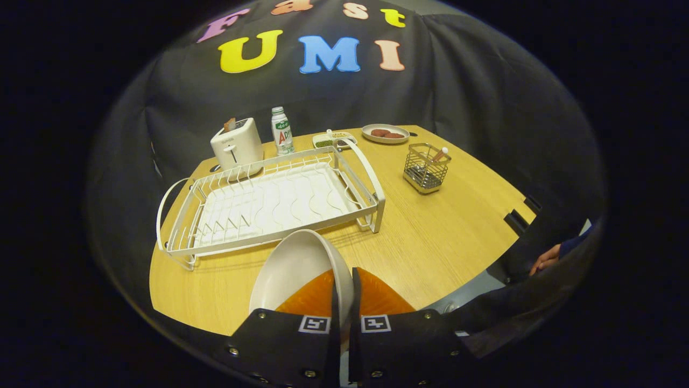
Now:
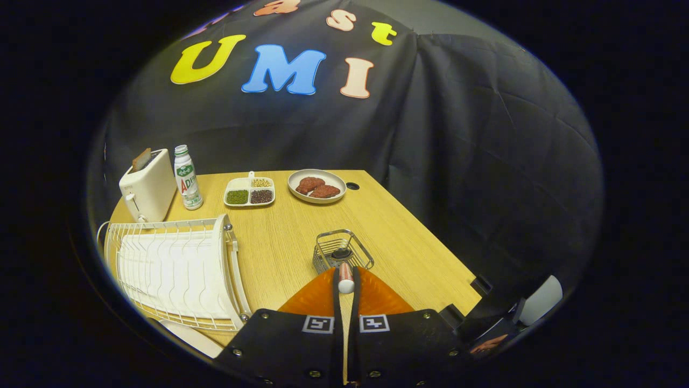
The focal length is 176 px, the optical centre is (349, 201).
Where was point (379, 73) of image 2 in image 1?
[406, 50]
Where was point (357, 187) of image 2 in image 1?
[416, 135]
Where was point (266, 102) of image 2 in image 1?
[322, 80]
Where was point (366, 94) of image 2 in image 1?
[401, 66]
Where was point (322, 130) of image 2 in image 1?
[374, 97]
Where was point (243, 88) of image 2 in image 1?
[301, 70]
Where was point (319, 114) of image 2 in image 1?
[368, 85]
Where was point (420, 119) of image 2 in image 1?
[451, 83]
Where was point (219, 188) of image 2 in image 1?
[305, 143]
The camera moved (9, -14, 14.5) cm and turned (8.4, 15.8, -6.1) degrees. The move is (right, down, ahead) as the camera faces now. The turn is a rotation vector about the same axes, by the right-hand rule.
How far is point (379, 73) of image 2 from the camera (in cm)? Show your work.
Match in image 1: (406, 50)
Lens distortion: too large to triangulate
Depth by eye ≈ 72.1 cm
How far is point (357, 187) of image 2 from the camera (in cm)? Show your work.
Match in image 1: (416, 135)
Lens distortion: too large to triangulate
Depth by eye ≈ 64.8 cm
